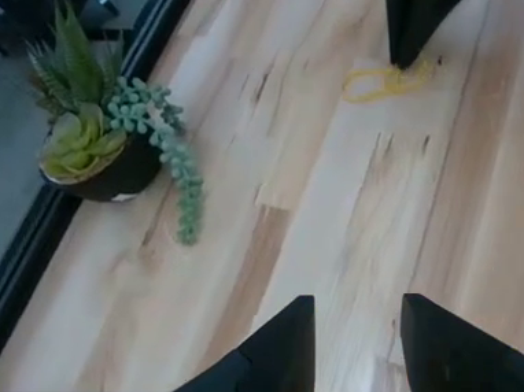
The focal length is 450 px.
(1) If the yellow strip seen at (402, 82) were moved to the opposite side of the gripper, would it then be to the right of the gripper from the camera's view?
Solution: no
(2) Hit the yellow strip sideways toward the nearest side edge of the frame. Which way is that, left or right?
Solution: right
